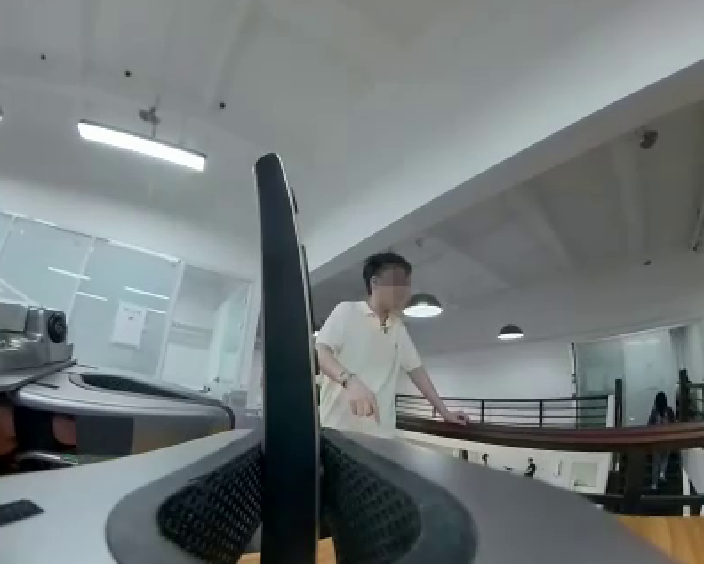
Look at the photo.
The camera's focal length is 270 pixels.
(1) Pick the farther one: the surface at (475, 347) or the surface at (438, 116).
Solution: the surface at (475, 347)
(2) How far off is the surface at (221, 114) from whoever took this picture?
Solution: It's 2.47 m away.
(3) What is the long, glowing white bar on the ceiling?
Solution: It is a ceiling light fixture.
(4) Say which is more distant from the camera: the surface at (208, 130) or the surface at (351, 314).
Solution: That's the surface at (208, 130).
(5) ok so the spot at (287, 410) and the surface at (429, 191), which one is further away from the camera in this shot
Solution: The surface at (429, 191) is further away.
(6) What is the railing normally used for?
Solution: It keeps people from falling over the edge and gives them something to hold.
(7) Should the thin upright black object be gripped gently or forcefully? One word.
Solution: Gently
